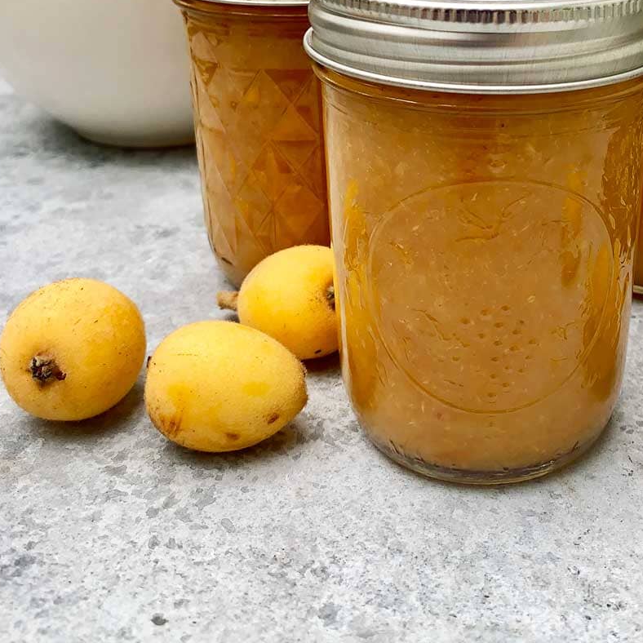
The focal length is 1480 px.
The silver metal lid at (486, 16) sits 28.1cm from the camera.
To fit around the embossed logo on jar glass at (490, 290), the fingers should spread 5.1cm.
Along the camera's viewing axis, the embossed logo on jar glass at (490, 290) is 30.1cm out.
